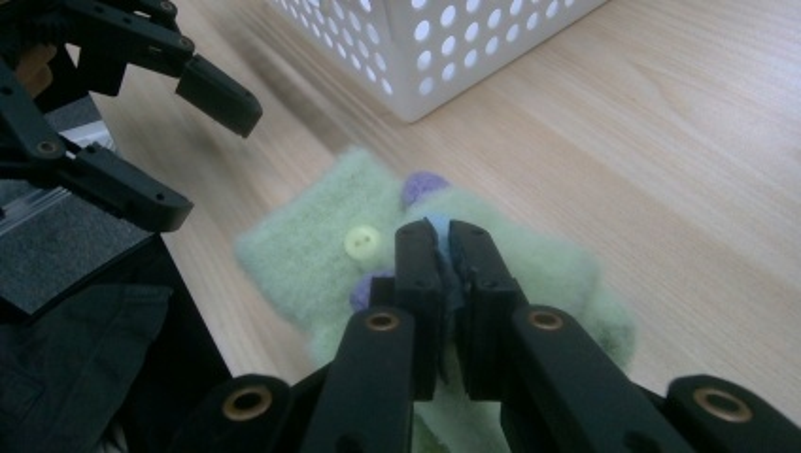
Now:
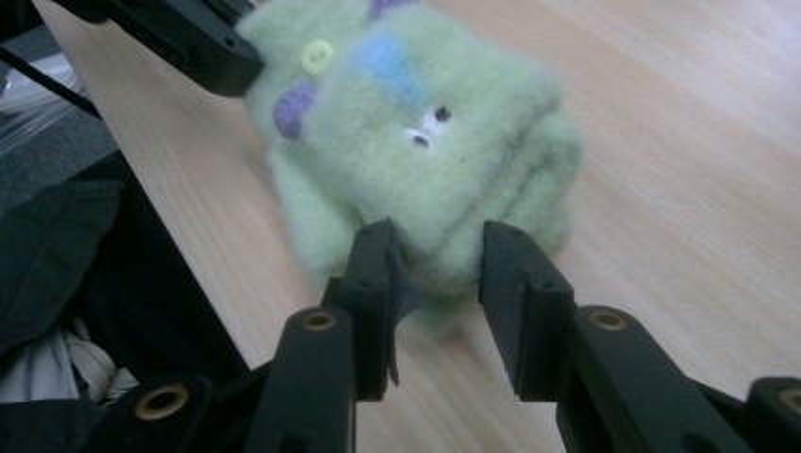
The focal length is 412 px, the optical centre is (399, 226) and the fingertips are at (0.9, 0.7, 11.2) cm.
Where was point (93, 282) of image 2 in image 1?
[137, 394]
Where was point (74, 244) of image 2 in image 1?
[123, 351]
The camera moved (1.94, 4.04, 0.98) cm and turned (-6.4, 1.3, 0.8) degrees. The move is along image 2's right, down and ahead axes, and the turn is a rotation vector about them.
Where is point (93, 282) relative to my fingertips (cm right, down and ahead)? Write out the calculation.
Match in image 1: (137, 394)
Lens distortion: small
Without the rotation = (137, 394) rotated by (6.4, -1.3, -0.8) degrees = (136, 348)
Parallax in y = 348 − 282 = 66 px
Pixels from centre = 348 − 226 = 122 px
Depth = (focal length × move down − pixels from centre × move ahead) ÷ parallax = (412 × 4.04 − 122 × 0.98) ÷ 66 = (1664.48 − 119.56) ÷ 66 = 1544.92 ÷ 66 = 23.4 cm
Right of the camera ≈ -17.6 cm
Down from the camera ≈ 3.2 cm
From the fingertips = (right, down, depth) − fingertips = (-17.6, 3.2, 23.4) − (0.9, 0.7, 11.2) = (-18.5, 2.5, 12.2) cm
Between the fingers? no
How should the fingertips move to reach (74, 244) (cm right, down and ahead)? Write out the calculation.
Match in image 1: (123, 351)
Lens distortion: small
Without the rotation = (123, 351) rotated by (6.4, -1.3, -0.8) degrees = (119, 308)
Parallax in y = 308 − 244 = 64 px
Pixels from centre = 308 − 226 = 82 px
Depth = (focal length × move down − pixels from centre × move ahead) ÷ parallax = (412 × 4.04 − 82 × 0.98) ÷ 64 = (1664.48 − 80.36) ÷ 64 = 1584.12 ÷ 64 = 24.8 cm
Right of the camera ≈ -19.8 cm
Down from the camera ≈ 1.1 cm
From the fingertips = (right, down, depth) − fingertips = (-19.8, 1.1, 24.8) − (0.9, 0.7, 11.2) = (-20.7, 0.4, 13.6) cm
Between the fingers? no
